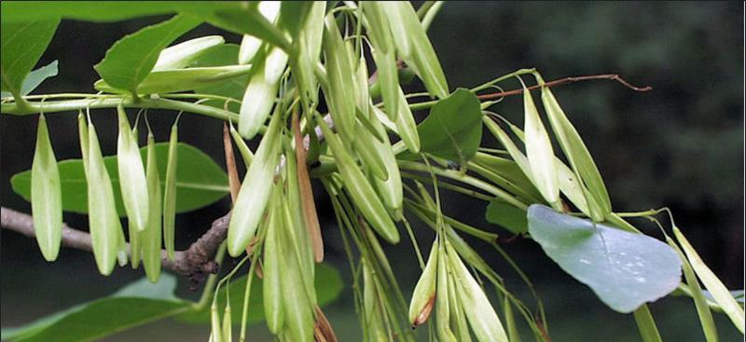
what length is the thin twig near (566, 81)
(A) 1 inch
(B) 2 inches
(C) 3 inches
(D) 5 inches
B

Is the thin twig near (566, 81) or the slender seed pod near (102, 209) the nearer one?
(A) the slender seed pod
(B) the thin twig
A

